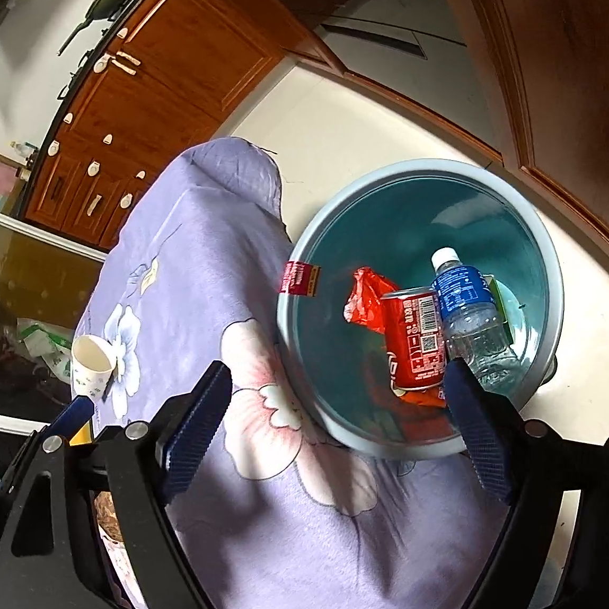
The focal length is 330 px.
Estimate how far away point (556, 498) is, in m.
0.047
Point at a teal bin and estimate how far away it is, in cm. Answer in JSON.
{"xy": [545, 235], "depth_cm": 18.1}
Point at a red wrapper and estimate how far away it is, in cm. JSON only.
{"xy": [365, 297], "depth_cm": 32.6}
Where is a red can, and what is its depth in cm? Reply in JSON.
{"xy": [414, 340], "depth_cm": 29.1}
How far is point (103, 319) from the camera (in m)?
0.439
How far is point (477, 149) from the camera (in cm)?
58.5
